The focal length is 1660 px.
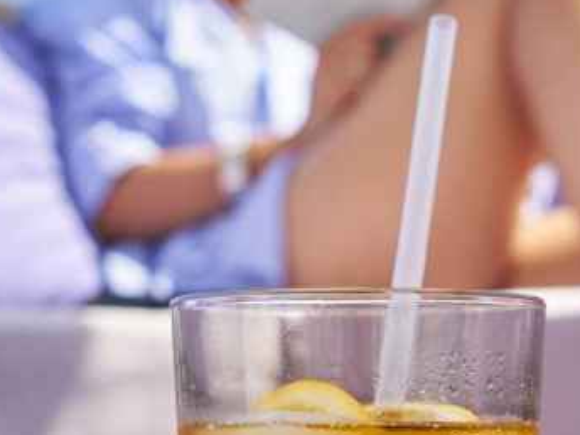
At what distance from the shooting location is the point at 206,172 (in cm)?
199

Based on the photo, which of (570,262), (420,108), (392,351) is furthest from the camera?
(570,262)

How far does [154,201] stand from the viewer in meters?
2.01

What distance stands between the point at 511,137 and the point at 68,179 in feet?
1.88

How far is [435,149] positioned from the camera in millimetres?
559

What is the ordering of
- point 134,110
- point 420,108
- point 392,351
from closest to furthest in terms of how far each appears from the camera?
point 392,351 → point 420,108 → point 134,110

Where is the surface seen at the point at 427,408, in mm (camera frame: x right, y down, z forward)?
(40, 56, 486)

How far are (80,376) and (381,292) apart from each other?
98 centimetres

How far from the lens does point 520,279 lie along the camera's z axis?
71.4 inches

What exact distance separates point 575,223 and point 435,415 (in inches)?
54.4

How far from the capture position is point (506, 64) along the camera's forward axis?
1.79 metres

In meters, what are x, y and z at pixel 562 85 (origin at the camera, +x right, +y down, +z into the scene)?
(0.28, -0.13, 1.68)

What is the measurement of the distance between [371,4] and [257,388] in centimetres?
136

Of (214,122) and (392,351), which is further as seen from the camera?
(214,122)

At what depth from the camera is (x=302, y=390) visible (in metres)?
0.49

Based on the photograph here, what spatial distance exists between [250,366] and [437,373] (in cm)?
6

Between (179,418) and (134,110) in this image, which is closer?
(179,418)

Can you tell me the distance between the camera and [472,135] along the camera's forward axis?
5.89 feet

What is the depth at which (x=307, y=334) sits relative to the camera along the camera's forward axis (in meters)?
0.49

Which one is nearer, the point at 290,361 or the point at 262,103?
the point at 290,361

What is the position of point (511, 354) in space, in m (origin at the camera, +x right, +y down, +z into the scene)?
(0.07, 0.04, 0.51)

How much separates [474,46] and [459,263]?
24 centimetres

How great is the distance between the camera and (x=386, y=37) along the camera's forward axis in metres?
1.89
